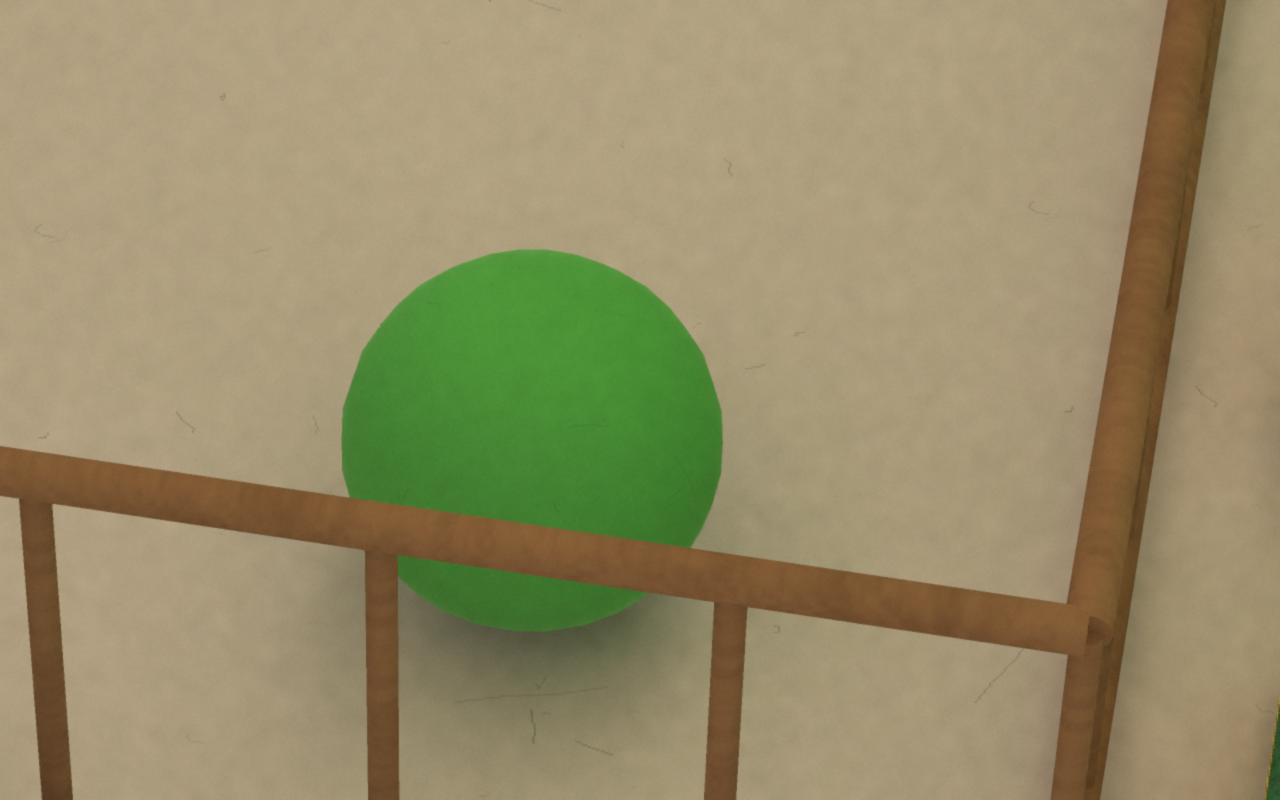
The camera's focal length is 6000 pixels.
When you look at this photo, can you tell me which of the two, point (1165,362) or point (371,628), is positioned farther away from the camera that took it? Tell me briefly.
Probably point (1165,362).
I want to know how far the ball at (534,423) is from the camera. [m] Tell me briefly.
0.861 m.
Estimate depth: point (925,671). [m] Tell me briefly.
Approximately 0.898 m.
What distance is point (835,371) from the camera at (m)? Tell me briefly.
0.940 m.
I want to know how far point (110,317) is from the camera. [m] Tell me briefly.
0.944 m or so.
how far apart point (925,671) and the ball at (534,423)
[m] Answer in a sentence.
My estimate is 0.078 m.
